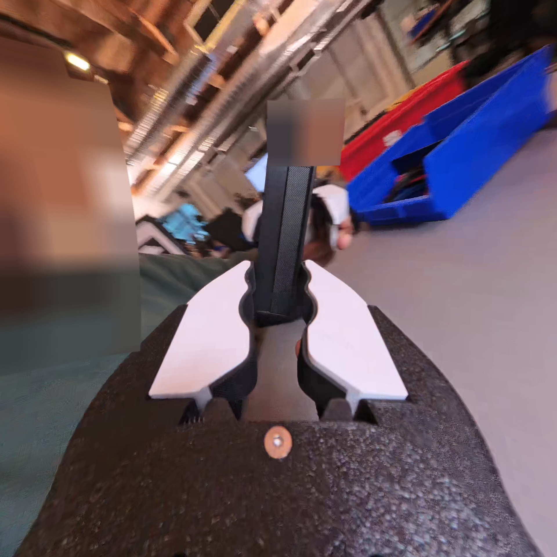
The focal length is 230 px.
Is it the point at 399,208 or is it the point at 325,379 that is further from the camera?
the point at 399,208

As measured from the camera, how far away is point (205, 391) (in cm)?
6.3

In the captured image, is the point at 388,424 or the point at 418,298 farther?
the point at 418,298

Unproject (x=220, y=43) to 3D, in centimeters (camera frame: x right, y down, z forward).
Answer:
(-70.7, -287.4, 285.7)

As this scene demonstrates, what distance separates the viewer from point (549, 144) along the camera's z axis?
1.094 feet

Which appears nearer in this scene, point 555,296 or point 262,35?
point 555,296

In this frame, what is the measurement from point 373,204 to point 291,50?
5.898 metres

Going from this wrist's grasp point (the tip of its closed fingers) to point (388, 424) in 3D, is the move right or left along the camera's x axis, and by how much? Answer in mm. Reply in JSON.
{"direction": "right", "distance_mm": 27}

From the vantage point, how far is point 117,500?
42 millimetres

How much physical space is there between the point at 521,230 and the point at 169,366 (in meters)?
0.356

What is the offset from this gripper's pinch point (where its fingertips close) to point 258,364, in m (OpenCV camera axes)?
(-0.034, 0.152, 0.247)

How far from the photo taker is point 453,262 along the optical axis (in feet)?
0.923

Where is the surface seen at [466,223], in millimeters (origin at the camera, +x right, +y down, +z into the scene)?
(257, -76, 320)

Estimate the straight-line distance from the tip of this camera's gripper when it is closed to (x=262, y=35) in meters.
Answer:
6.208

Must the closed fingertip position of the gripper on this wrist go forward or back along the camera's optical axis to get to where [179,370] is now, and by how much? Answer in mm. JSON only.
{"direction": "back", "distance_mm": 76}

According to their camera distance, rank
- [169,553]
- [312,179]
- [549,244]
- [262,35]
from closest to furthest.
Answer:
[169,553] < [312,179] < [549,244] < [262,35]

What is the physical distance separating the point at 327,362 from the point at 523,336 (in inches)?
7.95

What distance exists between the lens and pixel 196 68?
2993 millimetres

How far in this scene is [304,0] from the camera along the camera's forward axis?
12.944ft

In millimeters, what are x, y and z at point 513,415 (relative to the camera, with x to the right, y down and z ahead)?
(149, 87, 148)

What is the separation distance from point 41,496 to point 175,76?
4135mm

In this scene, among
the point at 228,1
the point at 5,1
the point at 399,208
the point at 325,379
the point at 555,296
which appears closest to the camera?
the point at 325,379

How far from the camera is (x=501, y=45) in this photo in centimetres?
246.6

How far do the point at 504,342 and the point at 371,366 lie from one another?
0.187 meters

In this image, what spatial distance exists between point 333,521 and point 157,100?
4283 millimetres

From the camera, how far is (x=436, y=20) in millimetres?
2423

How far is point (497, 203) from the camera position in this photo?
31.1 centimetres
